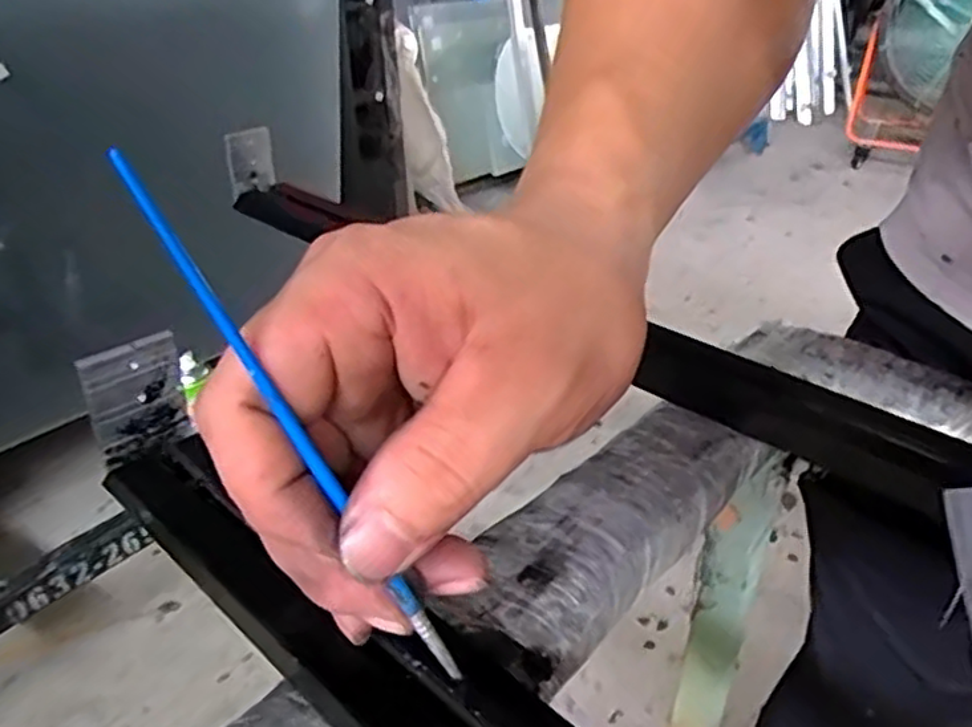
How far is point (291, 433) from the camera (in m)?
0.175
